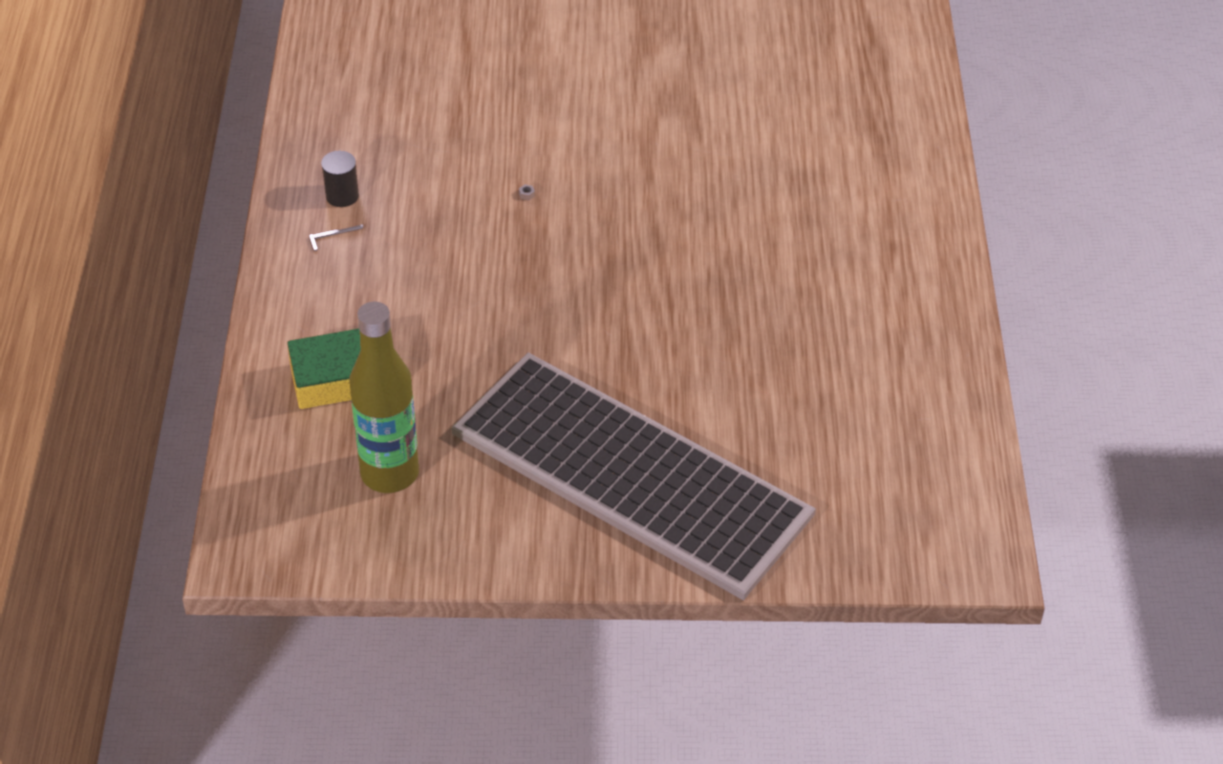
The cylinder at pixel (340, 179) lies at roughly 2.41m from the camera.
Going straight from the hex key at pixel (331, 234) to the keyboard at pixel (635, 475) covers 0.49m.
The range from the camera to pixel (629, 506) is 2.14m.
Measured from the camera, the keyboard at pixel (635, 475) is 2.16m away.
